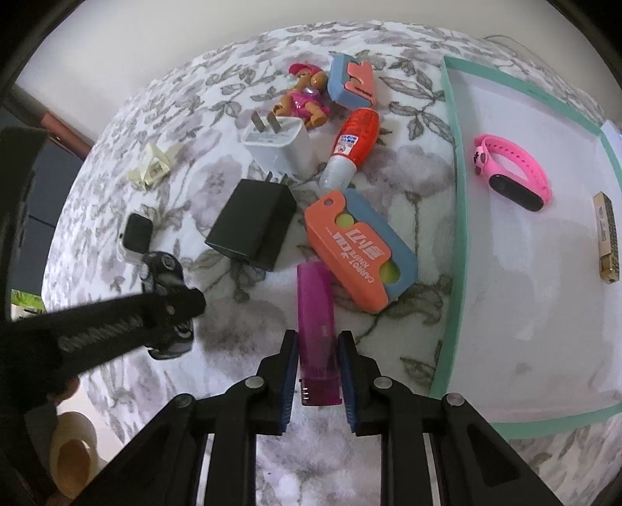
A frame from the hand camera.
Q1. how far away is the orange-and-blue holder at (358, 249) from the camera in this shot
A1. roughly 12.2 cm

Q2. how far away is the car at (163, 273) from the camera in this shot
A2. roughly 13.3 cm

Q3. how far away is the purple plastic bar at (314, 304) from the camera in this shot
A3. roughly 12.6 cm

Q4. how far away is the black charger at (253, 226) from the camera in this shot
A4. roughly 13.3 cm

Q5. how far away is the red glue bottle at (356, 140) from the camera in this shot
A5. roughly 14.0 cm

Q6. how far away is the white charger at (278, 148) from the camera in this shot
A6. roughly 13.0 cm

